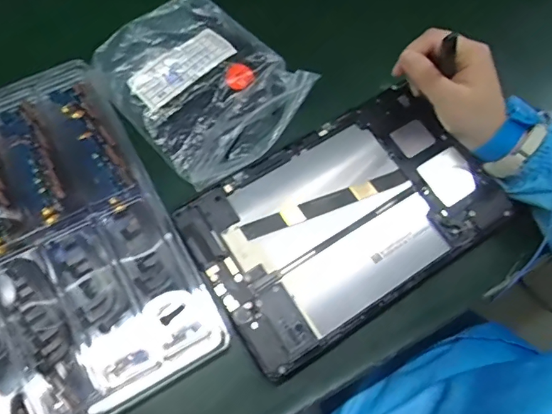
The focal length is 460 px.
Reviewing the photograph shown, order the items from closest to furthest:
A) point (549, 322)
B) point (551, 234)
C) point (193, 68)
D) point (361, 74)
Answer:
point (551, 234) < point (193, 68) < point (549, 322) < point (361, 74)

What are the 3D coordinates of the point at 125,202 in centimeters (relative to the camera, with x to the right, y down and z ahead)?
(-11.8, -0.4, 35.8)

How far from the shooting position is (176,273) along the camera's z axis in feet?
1.135

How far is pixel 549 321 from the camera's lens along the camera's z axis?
41.22 inches

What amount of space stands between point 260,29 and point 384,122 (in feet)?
3.761

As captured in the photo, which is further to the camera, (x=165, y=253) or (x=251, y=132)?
(x=251, y=132)

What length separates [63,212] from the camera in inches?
13.98

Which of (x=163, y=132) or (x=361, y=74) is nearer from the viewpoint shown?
(x=163, y=132)

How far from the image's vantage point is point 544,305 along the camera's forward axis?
1029 mm

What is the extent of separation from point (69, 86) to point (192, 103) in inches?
4.07

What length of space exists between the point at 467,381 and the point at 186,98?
0.331 meters

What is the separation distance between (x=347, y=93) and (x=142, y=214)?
3.758 ft

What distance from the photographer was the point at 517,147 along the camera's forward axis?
0.356 metres

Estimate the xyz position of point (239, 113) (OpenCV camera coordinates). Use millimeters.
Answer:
(-32, -82, 397)

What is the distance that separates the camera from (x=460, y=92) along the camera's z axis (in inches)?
13.39

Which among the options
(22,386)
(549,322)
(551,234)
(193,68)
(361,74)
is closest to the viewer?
(22,386)

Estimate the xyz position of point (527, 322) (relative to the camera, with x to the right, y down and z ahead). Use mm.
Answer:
(588, 270, 1074)

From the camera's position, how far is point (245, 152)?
403 mm

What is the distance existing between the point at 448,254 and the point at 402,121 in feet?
0.409

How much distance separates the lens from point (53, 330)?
0.327 metres

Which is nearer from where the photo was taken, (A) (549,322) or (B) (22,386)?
(B) (22,386)

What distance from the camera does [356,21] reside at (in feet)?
3.666

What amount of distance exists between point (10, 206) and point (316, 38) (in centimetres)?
110.9
